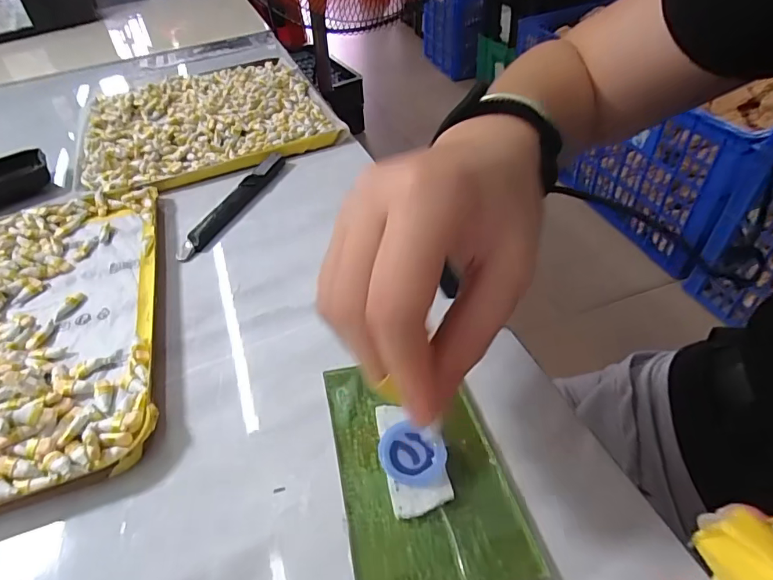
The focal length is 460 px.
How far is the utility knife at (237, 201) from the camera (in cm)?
36.0
